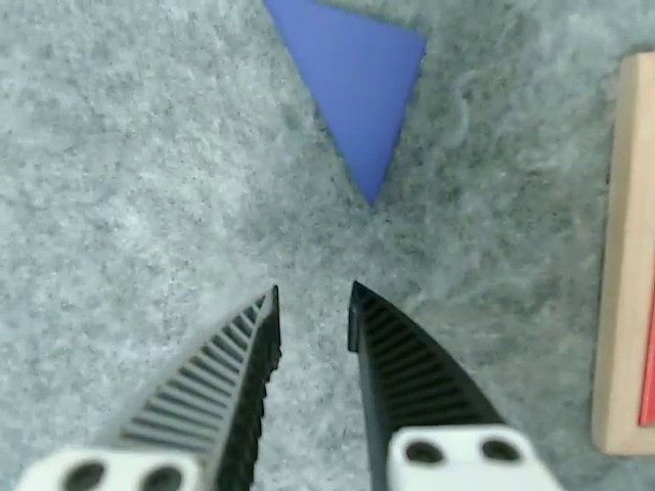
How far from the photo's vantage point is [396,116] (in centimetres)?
12.3

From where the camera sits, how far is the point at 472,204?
0.441 feet

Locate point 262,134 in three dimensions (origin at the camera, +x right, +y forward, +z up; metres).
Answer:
(-0.018, 0.132, 0.032)

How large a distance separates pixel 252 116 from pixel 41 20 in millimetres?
63

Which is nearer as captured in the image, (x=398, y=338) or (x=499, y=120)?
(x=398, y=338)

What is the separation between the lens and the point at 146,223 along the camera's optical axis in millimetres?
136

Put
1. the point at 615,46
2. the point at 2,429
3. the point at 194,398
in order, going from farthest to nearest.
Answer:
the point at 2,429 → the point at 615,46 → the point at 194,398

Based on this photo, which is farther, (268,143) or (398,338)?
(268,143)

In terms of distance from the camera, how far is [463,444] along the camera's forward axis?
0.07 metres

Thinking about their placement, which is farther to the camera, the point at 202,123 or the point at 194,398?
the point at 202,123

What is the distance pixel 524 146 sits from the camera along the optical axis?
5.17 inches

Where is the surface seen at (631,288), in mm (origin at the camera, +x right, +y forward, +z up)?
(86, 131, -11)

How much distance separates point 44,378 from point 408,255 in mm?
120

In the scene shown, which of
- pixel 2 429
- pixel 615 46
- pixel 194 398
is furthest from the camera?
pixel 2 429

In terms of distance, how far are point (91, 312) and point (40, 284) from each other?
0.056ft

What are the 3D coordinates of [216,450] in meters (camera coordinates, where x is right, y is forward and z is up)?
(-0.018, 0.076, -0.033)

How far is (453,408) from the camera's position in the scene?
86mm

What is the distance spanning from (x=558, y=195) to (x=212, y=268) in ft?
0.34

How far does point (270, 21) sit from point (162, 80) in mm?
34

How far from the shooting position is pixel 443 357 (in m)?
0.10

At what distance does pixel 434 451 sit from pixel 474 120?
0.09 metres

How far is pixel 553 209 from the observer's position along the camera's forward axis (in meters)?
0.14

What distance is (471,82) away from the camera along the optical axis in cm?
12.8
